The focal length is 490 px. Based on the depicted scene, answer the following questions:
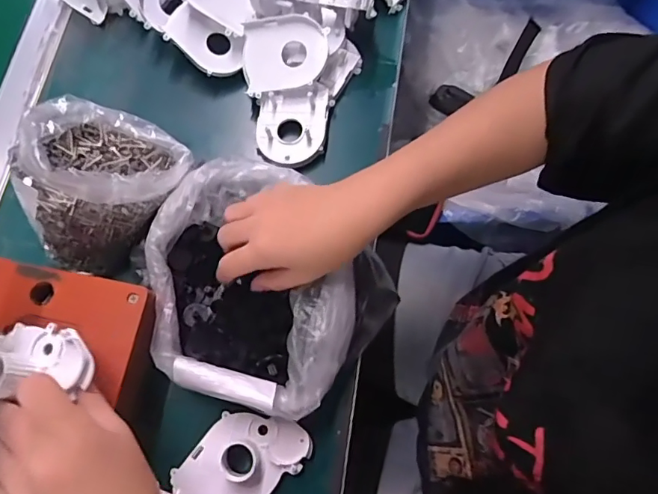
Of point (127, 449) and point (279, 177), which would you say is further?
point (279, 177)

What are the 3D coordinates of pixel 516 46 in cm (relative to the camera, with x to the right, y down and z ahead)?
(27.8, -30.0, 74.9)

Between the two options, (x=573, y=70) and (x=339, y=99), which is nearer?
(x=573, y=70)

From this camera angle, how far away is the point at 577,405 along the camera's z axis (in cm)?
27.2

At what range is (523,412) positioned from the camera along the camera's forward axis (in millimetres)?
294

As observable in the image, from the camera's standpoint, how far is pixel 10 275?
0.341 m

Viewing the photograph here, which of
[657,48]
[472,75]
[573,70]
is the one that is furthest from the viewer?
[472,75]

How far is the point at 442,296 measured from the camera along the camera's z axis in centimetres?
59.1

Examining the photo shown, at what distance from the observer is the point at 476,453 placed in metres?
0.400

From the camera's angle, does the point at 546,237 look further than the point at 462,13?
No

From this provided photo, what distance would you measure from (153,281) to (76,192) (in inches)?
3.33

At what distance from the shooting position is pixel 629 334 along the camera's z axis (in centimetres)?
26.5

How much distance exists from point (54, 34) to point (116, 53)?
0.207 ft

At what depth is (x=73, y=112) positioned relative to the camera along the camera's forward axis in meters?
0.369

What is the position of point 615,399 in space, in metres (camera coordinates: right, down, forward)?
(0.146, 0.078, 0.261)

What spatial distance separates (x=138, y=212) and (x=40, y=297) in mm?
95

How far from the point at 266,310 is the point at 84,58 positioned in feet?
1.088

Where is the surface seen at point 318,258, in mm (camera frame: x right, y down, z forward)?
(-8, 8, 347)

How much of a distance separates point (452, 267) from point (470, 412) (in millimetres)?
226

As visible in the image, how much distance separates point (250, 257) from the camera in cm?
35.0

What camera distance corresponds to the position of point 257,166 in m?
0.402

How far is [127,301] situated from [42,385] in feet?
0.270

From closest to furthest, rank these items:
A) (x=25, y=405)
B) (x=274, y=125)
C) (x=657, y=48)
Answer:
(x=25, y=405) → (x=657, y=48) → (x=274, y=125)
